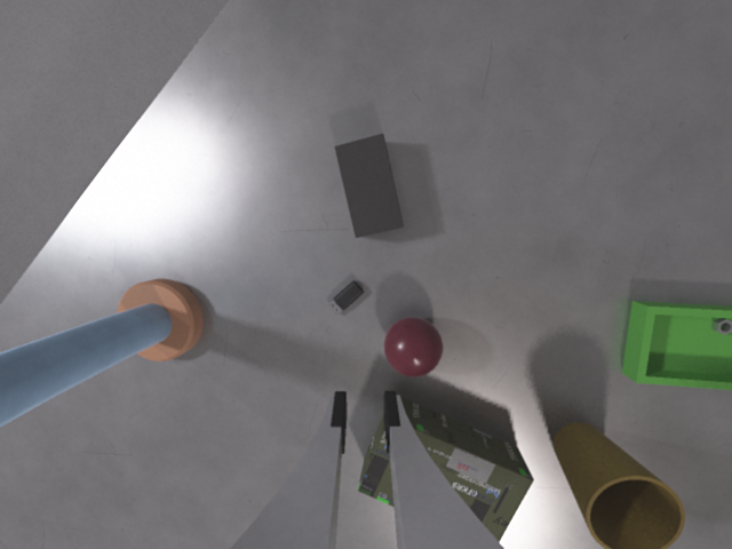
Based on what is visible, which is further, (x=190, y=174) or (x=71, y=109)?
(x=71, y=109)

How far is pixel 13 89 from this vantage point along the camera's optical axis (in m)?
1.376

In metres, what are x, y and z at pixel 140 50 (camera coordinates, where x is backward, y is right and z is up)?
(-1.297, -0.835, 0.826)

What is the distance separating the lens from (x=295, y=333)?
0.382 metres

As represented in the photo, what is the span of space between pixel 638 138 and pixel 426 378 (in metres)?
0.301

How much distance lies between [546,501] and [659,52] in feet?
1.467

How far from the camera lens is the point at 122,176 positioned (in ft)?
1.244

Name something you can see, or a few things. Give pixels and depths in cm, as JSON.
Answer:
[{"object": "block", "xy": [368, 185], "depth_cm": 31.8}, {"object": "box", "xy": [462, 461], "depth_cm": 32.8}, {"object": "ball", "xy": [413, 347], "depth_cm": 31.2}, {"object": "cup", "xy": [623, 502], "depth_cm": 31.5}, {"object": "nut", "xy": [724, 328], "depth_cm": 32.7}, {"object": "plug", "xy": [345, 297], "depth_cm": 36.0}]

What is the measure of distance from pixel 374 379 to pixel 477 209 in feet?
0.674

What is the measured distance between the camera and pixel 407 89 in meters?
0.334

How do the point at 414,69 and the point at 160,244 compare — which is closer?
the point at 414,69

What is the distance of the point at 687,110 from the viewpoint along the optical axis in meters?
0.309

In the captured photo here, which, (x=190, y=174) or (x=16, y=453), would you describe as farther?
(x=16, y=453)

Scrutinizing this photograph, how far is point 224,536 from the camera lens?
1.412 ft

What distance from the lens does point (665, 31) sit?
0.994 feet

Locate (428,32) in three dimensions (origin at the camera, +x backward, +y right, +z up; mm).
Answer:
(-325, 58, 224)

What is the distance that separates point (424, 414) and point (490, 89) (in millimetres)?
322

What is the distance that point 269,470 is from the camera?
410mm
